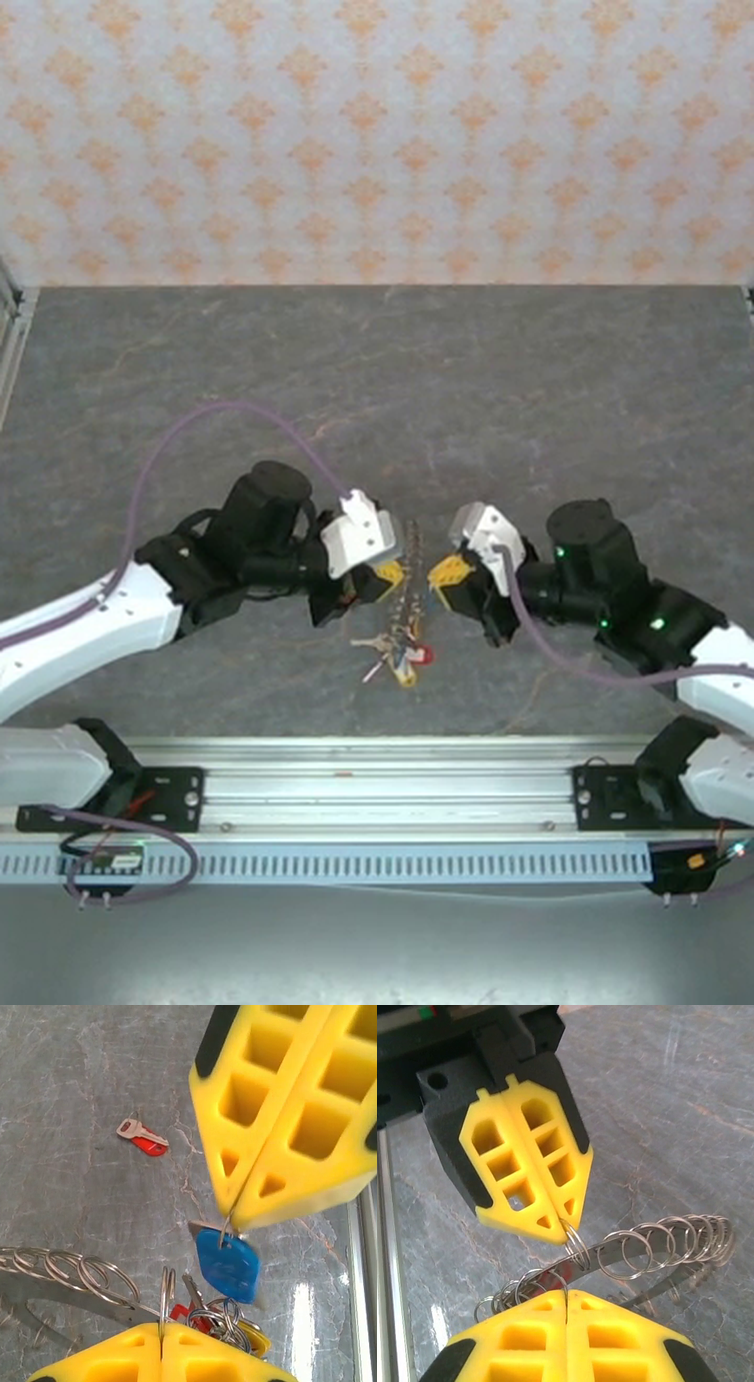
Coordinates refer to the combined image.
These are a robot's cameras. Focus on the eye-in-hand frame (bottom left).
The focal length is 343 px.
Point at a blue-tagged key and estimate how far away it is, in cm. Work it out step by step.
Location: (228, 1265)
Endpoints: (198, 1255), (258, 1276)
Apparent span = √((258 − 198)² + (1276 − 1255)²) = 64 px
Actual span ≈ 1.9 cm
Depth = focal length × actual span / apparent span = 343 × 1.9 / 64 = 10.2 cm
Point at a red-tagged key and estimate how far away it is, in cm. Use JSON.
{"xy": [142, 1138], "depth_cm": 33.0}
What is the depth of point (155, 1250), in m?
0.272
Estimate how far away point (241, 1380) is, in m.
0.065
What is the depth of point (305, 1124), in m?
0.080
